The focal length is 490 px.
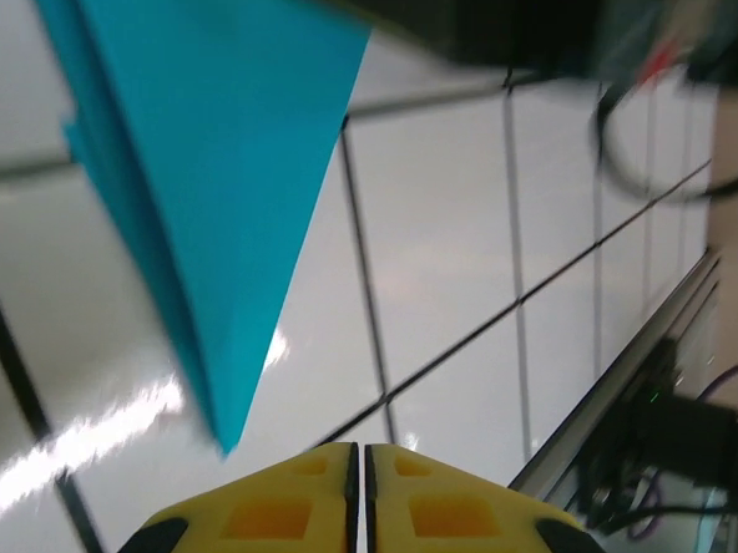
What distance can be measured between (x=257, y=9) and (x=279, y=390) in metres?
0.104

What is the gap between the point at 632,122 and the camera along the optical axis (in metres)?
0.332

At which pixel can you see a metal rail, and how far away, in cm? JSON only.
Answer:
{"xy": [615, 378], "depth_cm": 36.8}

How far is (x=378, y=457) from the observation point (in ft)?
0.269

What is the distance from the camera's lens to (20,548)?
101mm

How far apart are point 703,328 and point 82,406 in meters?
0.650

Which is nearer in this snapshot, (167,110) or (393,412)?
(167,110)

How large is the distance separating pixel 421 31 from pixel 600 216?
0.261 meters

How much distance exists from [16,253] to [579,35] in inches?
4.35

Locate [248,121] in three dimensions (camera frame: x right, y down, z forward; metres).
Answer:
(-0.031, -0.040, 0.128)

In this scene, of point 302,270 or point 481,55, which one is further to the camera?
point 302,270

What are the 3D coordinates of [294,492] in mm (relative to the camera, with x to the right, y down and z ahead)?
(-11, 31, 70)

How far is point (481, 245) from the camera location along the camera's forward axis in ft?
0.710

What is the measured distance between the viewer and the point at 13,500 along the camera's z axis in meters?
0.099

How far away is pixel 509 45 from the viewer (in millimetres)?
94

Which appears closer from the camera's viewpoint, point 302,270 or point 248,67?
point 248,67

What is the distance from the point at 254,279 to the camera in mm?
135

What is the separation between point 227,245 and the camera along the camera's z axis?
12.8 cm
